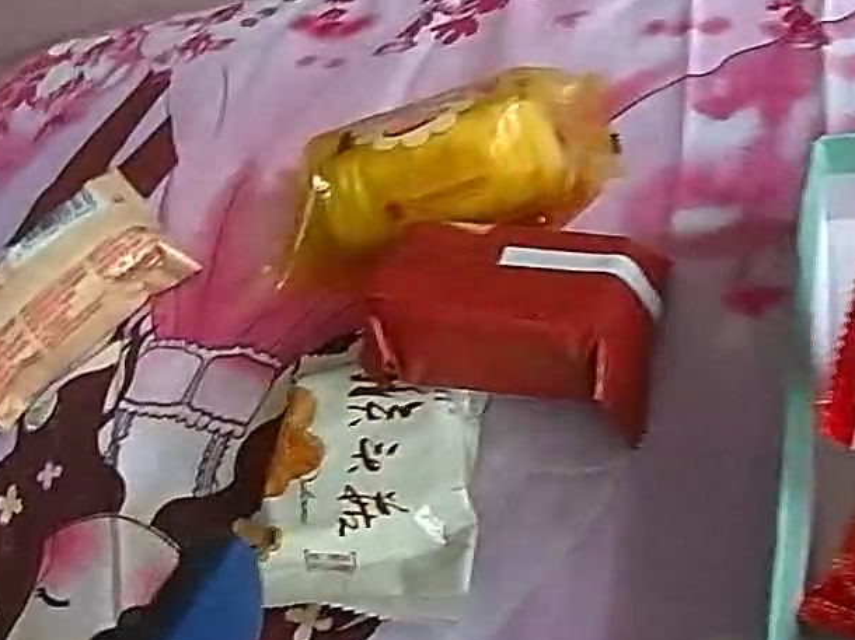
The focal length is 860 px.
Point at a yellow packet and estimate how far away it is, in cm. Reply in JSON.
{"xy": [457, 170], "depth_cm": 23.8}
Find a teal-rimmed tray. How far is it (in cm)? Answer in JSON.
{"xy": [802, 367], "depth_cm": 18.5}
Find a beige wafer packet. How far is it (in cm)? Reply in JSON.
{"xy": [59, 296], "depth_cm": 25.2}
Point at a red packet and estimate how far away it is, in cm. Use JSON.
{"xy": [515, 329], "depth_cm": 19.9}
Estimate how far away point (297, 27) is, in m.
0.375
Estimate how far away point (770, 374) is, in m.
0.214
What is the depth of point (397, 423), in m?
0.214
